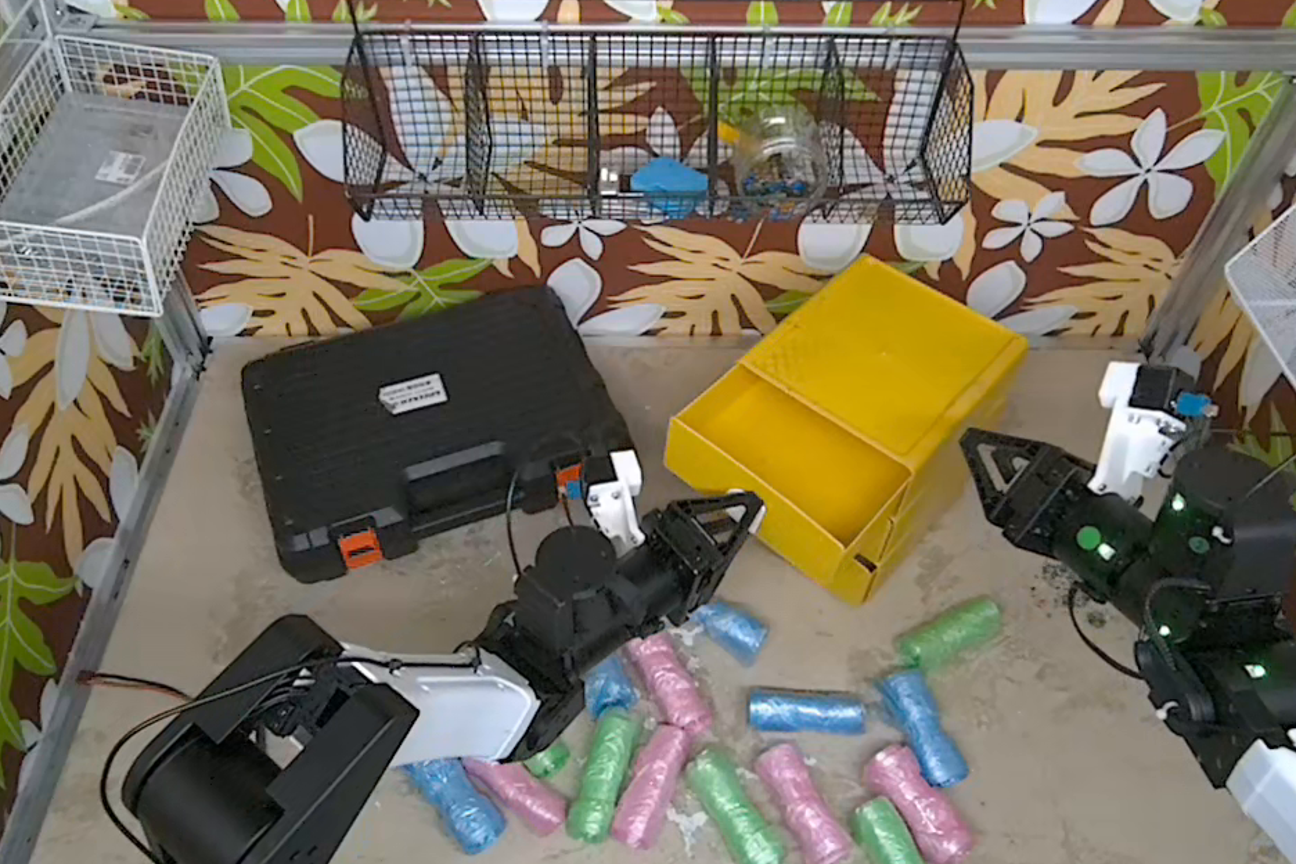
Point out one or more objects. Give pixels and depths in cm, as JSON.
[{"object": "black plastic tool case", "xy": [375, 442], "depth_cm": 105.7}]
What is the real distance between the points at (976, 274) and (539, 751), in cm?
80.1
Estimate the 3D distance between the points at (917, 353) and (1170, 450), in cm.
29.2
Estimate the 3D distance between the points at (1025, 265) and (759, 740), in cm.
64.9
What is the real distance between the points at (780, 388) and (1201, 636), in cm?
40.0
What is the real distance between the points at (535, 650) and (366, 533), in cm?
32.2
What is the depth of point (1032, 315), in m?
1.244
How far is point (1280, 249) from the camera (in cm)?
106.4
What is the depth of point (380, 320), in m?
1.242
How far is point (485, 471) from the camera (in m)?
1.043
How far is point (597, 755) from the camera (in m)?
0.882
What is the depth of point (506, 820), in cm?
86.7
